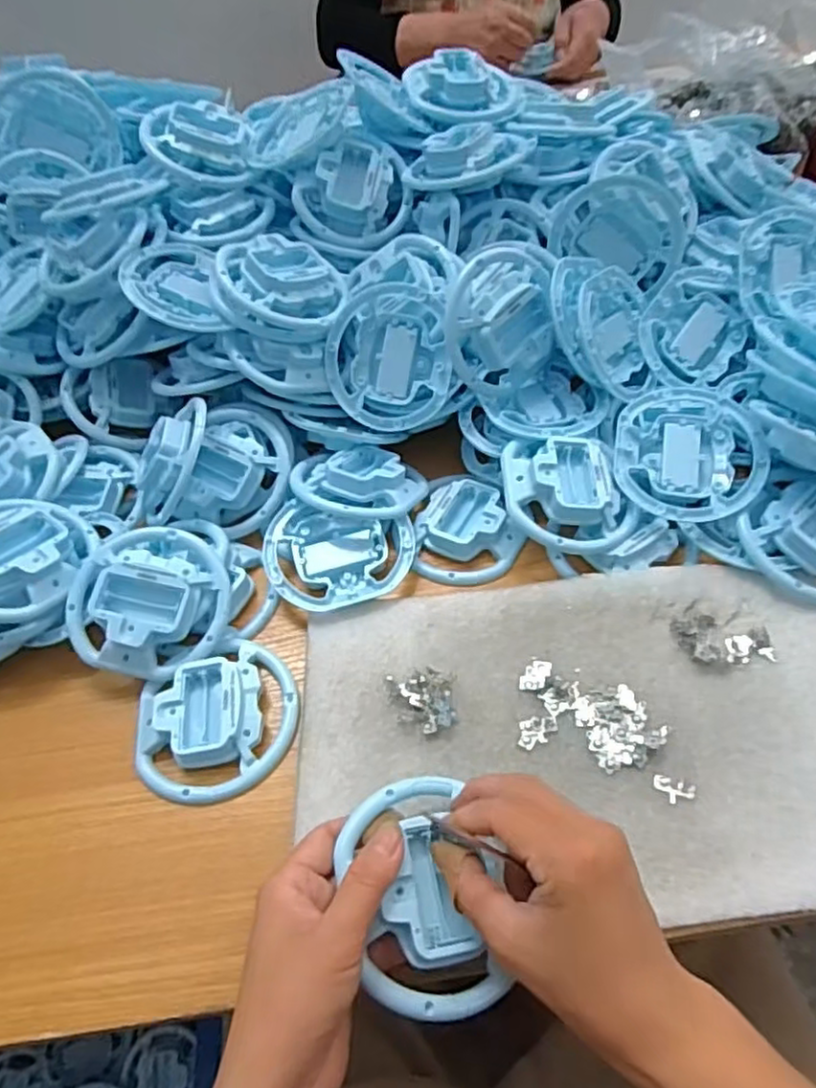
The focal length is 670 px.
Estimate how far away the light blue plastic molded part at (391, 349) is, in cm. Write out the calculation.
Edge pixels: (391, 283), (392, 433)
Real size: about 11.3 cm
Size in the image = sqrt((392 - 391)^2 + (433 - 283)^2) = 150 px
Depth = focal length * real size / size in the image = 670 * 11.3 / 150 = 50.5 cm
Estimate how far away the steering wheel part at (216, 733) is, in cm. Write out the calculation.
Edge pixels: (136, 723), (298, 722)
Real size: about 9.9 cm
Size in the image = sqrt((298 - 136)^2 + (723 - 722)^2) = 162 px
Depth = focal length * real size / size in the image = 670 * 9.9 / 162 = 40.9 cm
